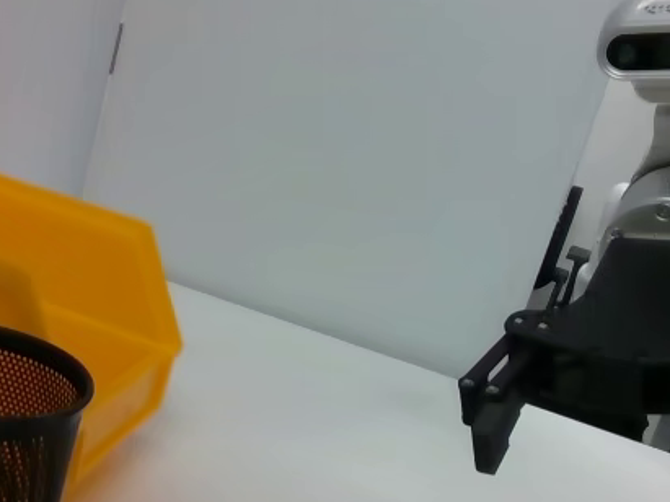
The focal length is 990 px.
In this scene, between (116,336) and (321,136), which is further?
(321,136)

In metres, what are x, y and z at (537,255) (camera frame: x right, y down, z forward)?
(0.164, 0.004, 0.821)

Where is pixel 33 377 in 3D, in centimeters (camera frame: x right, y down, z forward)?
(-11.4, 4.8, 37.0)

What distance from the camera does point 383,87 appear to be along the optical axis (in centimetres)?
82.1

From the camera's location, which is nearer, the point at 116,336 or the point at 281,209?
the point at 116,336

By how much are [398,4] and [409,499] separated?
0.413 meters

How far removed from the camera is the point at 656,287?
42.3cm

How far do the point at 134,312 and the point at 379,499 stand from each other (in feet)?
0.582

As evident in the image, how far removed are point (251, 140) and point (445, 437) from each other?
0.310 meters

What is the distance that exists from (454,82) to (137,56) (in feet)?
0.887

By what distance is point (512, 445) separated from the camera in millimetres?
720

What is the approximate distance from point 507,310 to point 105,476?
428 mm

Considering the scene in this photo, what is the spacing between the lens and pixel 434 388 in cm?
79.3

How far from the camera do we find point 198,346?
2.385 feet

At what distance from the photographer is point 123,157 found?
87.0 cm

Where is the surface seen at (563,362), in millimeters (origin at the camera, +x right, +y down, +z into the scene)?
(91, 45, 404)

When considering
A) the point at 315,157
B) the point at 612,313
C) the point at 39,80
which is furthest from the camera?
the point at 315,157

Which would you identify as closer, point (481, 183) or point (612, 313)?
point (612, 313)

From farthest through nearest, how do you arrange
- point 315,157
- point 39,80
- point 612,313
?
point 315,157 > point 39,80 > point 612,313

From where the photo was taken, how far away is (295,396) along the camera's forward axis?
2.248ft

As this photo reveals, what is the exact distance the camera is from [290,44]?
83.0 centimetres

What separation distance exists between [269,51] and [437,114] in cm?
15.0

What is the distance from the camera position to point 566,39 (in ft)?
2.601
